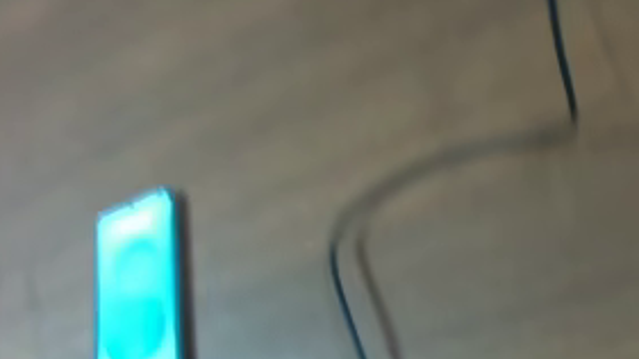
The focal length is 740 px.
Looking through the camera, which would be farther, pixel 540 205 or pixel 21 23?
pixel 21 23

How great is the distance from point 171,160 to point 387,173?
179 mm

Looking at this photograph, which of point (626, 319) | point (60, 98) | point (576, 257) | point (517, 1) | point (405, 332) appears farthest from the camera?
point (60, 98)

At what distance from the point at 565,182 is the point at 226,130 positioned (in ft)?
0.823

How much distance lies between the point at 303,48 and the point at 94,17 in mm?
237

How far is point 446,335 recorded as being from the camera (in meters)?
0.391

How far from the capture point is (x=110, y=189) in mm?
578

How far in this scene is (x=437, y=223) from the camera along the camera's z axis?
1.382ft

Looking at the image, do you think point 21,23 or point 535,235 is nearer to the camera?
point 535,235

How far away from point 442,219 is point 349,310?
0.248 feet

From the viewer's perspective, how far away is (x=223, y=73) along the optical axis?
1.855 feet

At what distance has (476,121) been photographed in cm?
43.5

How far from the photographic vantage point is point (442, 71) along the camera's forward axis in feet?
1.517

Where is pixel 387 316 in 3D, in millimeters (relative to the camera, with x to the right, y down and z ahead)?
(40, 78, 414)

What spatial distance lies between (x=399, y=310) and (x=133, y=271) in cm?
20.0

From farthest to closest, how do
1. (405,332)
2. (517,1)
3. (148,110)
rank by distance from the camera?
(148,110) → (517,1) → (405,332)

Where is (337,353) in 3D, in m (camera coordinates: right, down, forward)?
(0.012, 0.099, 0.422)

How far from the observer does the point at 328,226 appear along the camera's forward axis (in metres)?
0.461

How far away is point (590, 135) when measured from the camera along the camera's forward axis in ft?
1.287

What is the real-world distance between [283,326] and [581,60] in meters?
0.236

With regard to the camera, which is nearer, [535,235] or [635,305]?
[635,305]

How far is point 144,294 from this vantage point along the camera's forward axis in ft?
1.659

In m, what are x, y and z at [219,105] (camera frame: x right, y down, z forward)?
(-0.069, -0.053, 0.554)
